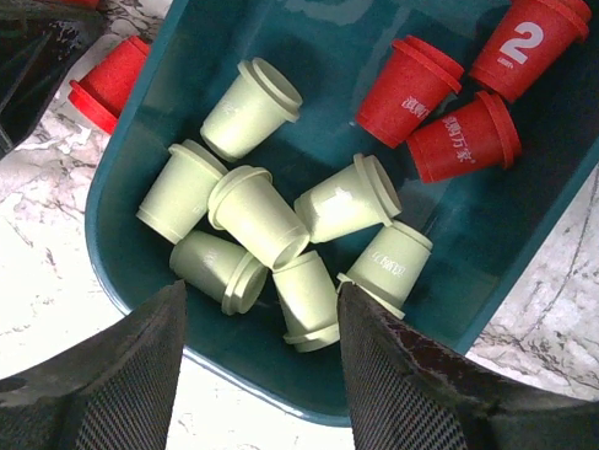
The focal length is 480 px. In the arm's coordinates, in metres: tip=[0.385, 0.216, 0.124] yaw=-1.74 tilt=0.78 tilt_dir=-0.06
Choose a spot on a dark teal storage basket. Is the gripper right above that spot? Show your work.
Dark teal storage basket: pixel (319, 9)
Spot straight below the gripper: (273, 264)
Offset right in the picture ~ 0.020 m
Offset up in the picture ~ 0.120 m
Picture right, in the arm's axes = (cos(yaw), sin(yaw)) = (cos(-1.74), sin(-1.74)) = (-0.168, -0.986)
Picture up, in the arm's axes = (-sin(yaw), cos(yaw)) = (0.986, -0.168)
Move = offset right * picture right + offset up * picture up = 0.020 * (-0.168, -0.986) + 0.120 * (0.986, -0.168) = (0.115, -0.040) m
Goal = tip + move = (0.385, 0.216) + (0.115, -0.040) = (0.500, 0.176) m
Distance to move = sqrt(0.115**2 + (-0.040)**2) = 0.122 m
Lined up (within 0.02 m)? 0.122 >= 0.02, so no
